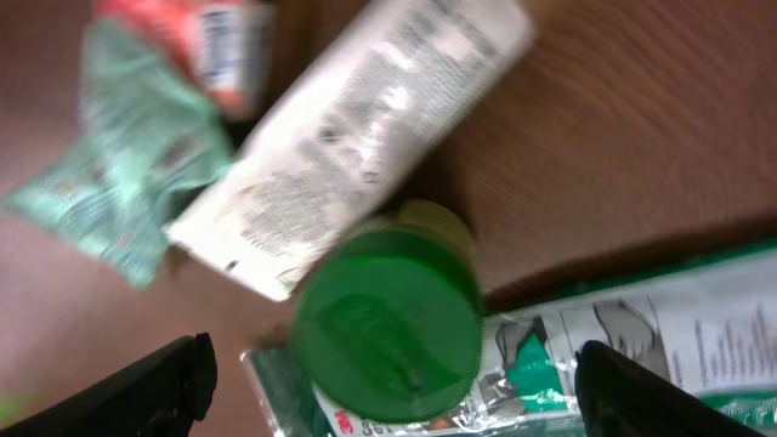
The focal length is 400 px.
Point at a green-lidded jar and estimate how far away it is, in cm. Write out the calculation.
Location: (386, 339)
Edge pixels: (298, 311), (481, 311)
Apparent size = 481 - 298 = 183 px
Actual size: about 6.1 cm
Depth = focal length * actual size / apparent size = 400 * 6.1 / 183 = 13.3 cm
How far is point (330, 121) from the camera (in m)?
0.167
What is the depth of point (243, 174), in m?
0.182
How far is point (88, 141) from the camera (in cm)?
19.3
